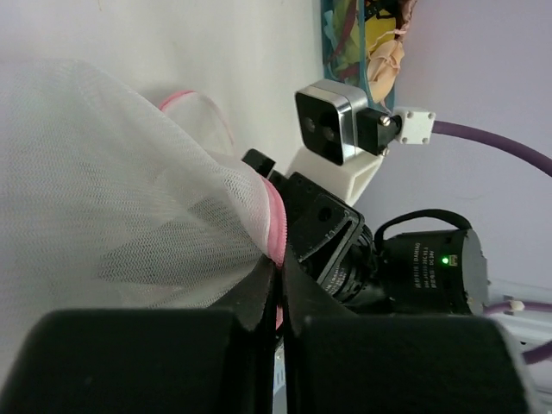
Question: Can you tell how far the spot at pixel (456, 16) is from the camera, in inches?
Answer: Close to 27.1 in.

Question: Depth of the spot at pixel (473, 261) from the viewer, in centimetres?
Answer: Close to 21.1 cm.

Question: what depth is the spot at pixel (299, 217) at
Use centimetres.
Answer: The depth is 17.8 cm.

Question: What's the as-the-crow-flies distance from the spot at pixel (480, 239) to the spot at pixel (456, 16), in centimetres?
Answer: Just about 46.6 cm.

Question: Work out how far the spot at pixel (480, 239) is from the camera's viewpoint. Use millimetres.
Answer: It's about 708 mm away.

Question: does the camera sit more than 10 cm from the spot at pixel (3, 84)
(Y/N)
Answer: Y.

